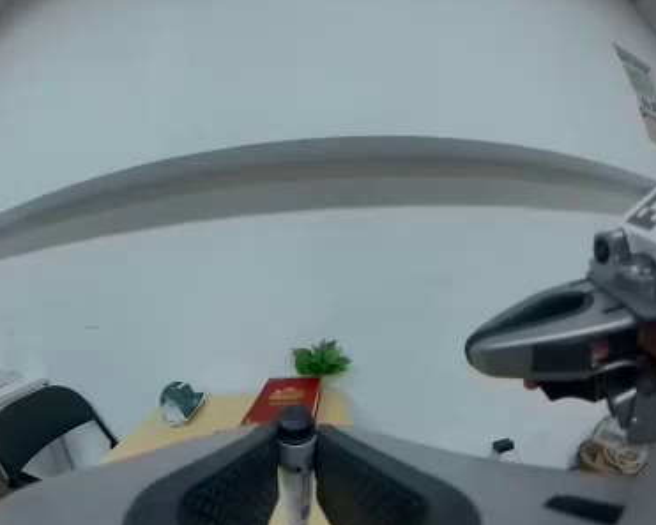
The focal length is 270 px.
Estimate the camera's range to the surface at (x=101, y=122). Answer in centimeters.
64.7cm
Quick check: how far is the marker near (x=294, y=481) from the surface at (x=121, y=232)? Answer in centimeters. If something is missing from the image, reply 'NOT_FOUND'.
103.3cm
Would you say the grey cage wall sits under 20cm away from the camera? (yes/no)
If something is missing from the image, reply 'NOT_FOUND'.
NOT_FOUND
